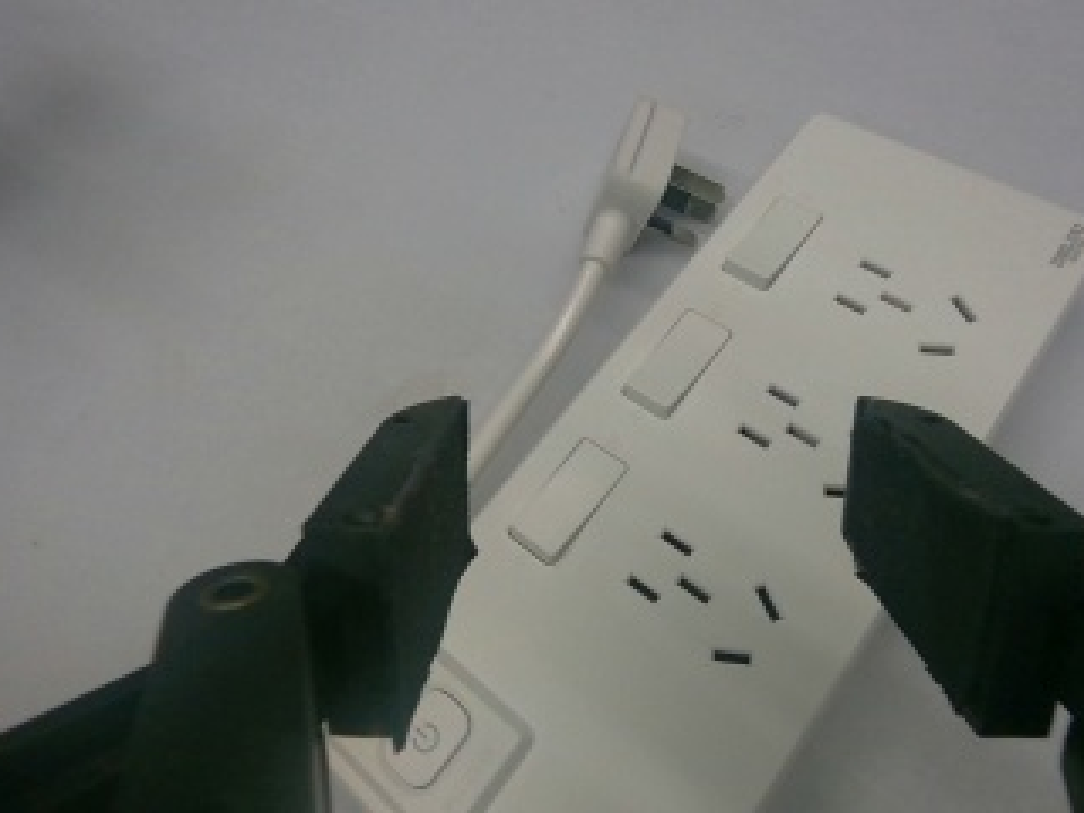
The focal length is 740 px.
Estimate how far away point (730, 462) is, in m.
0.171
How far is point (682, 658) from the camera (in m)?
0.154
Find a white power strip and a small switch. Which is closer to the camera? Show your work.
White power strip: at (665, 608), depth ~ 15.9 cm
Small switch: at (760, 259), depth ~ 19.3 cm
Comparison: 15.9 < 19.3
Answer: white power strip
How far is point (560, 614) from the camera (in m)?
0.161
